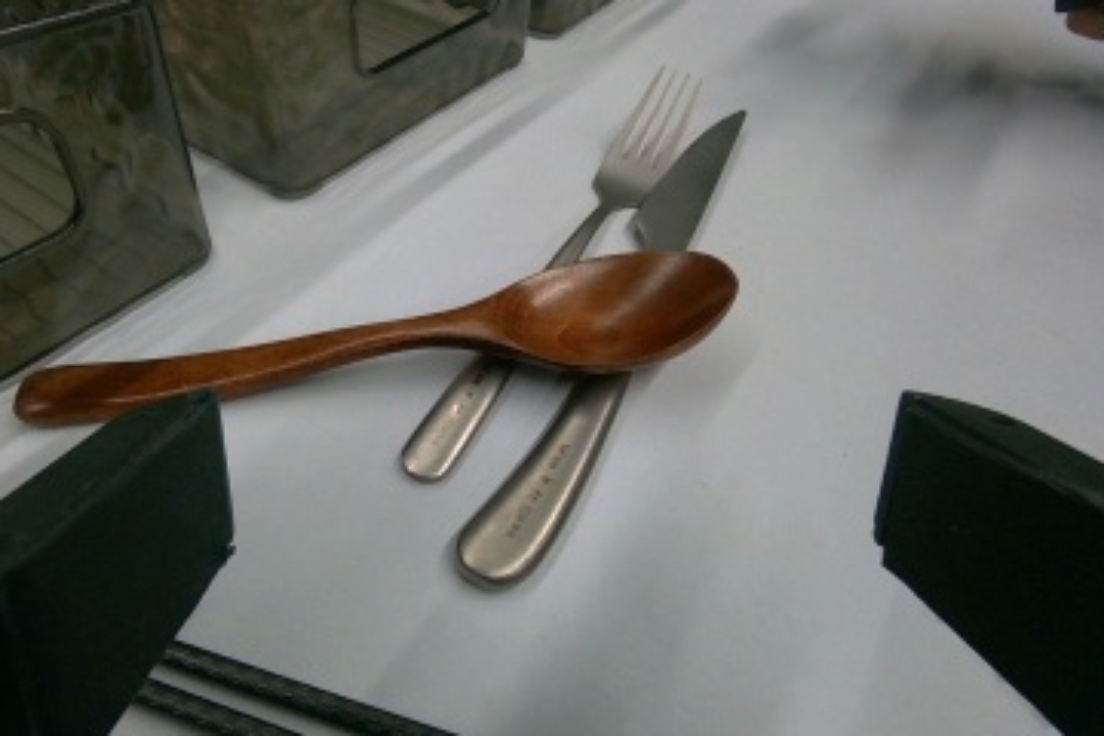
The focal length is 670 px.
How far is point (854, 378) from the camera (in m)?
0.199
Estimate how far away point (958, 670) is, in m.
0.146
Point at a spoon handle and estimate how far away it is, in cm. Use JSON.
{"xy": [72, 394], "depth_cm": 16.3}
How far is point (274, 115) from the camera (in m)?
0.203
